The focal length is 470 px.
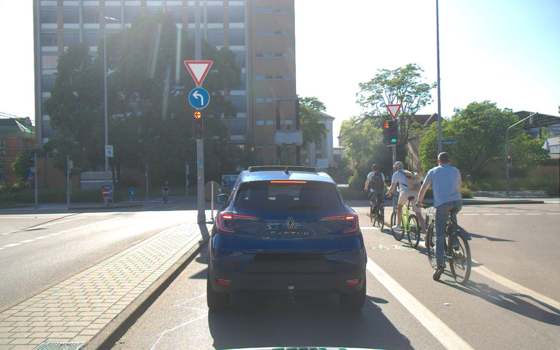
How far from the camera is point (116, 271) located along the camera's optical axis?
6.92 m

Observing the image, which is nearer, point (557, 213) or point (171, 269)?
point (171, 269)

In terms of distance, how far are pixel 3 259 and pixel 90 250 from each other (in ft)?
5.12

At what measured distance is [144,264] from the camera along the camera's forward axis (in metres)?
7.45

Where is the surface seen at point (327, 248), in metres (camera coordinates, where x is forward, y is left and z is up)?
(4.85, -0.44, -0.75)

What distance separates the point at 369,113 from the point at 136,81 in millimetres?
34829

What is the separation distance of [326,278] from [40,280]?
14.8 ft

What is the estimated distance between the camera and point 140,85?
161 feet

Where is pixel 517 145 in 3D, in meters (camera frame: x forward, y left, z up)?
(46.10, -22.77, 2.46)

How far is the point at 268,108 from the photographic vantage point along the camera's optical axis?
79.6 meters

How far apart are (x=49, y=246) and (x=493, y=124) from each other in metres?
39.9

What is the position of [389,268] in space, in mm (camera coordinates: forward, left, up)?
(7741, -1721, -1515)

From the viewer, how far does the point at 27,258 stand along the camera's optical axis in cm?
912

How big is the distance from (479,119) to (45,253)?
135ft

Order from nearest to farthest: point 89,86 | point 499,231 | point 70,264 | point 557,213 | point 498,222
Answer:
point 70,264
point 499,231
point 498,222
point 557,213
point 89,86

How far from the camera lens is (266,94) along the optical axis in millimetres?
79642

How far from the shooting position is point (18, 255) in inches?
377

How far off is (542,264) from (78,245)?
939 centimetres

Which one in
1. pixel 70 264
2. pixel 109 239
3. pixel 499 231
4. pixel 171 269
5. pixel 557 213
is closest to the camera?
pixel 171 269

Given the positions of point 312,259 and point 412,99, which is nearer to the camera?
point 312,259

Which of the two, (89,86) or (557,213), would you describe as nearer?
(557,213)

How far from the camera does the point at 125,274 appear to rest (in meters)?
6.67

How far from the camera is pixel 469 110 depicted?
4530cm
